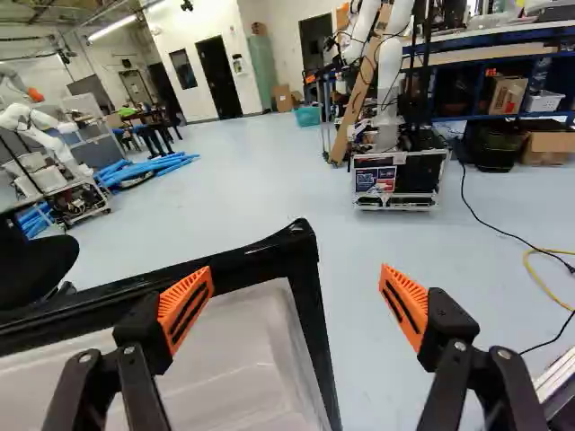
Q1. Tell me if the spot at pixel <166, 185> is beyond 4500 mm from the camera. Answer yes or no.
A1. no

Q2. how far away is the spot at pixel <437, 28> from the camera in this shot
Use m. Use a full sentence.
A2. The spot at pixel <437, 28> sits 1.878 m from the camera.

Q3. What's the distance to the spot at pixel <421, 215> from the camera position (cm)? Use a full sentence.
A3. From the lens, the spot at pixel <421, 215> is about 147.1 cm away.

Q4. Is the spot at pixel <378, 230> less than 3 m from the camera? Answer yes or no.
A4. yes

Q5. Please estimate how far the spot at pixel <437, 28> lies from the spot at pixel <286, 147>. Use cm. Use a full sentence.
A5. distance from the spot at pixel <437, 28> to the spot at pixel <286, 147> is roughly 214.8 cm

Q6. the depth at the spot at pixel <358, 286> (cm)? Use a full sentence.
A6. From the lens, the spot at pixel <358, 286> is about 107.9 cm away.

